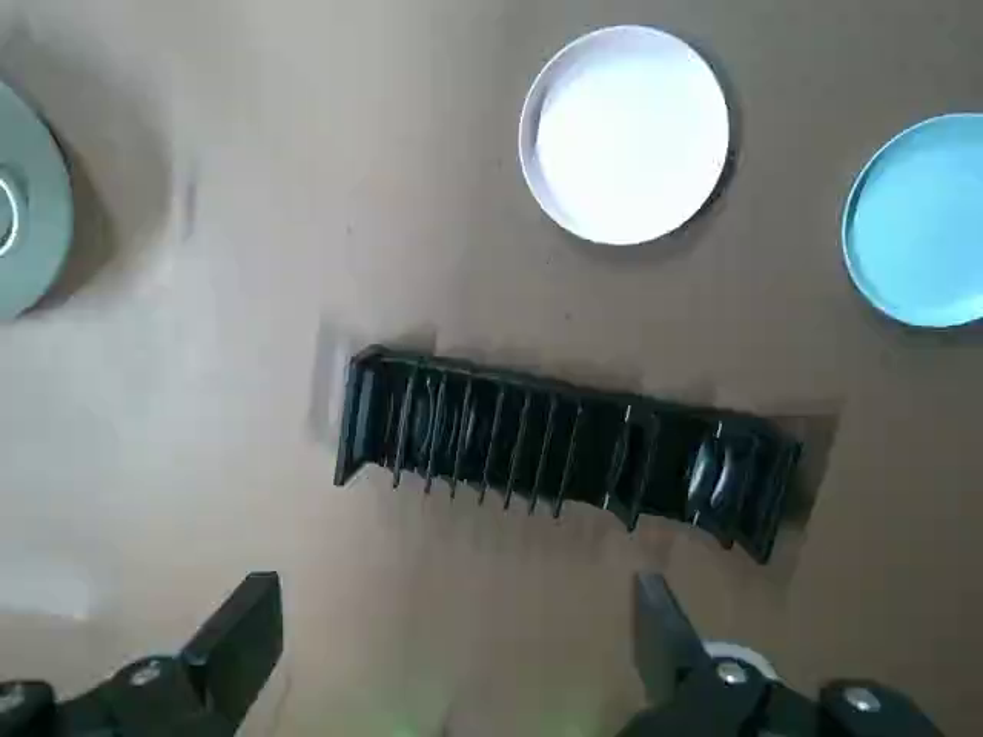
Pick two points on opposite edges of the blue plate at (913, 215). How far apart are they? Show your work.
Physical span: about 17.8 cm
Opposite edges: (912, 126), (912, 324)
Span in the image = 324 - 126 = 198 px
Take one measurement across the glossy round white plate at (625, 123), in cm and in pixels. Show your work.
Physical span: about 18.7 cm
Opposite edges: (519, 135), (728, 135)
Span in the image = 728 - 519 = 209 px
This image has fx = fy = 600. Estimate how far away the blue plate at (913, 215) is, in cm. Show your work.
Depth = focal length * physical span / span in the image = 600 * 17.8 / 198 = 53.9 cm
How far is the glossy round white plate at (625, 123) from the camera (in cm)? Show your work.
Depth = focal length * physical span / span in the image = 600 * 18.7 / 209 = 53.7 cm
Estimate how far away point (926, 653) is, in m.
0.621
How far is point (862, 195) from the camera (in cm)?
54.1
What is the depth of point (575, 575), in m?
0.623
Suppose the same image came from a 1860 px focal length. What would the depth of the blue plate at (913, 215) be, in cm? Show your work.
Depth = focal length * physical span / span in the image = 1860 * 17.8 / 198 = 167.2 cm
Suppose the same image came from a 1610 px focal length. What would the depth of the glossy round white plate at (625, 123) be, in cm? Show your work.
Depth = focal length * physical span / span in the image = 1610 * 18.7 / 209 = 144.1 cm
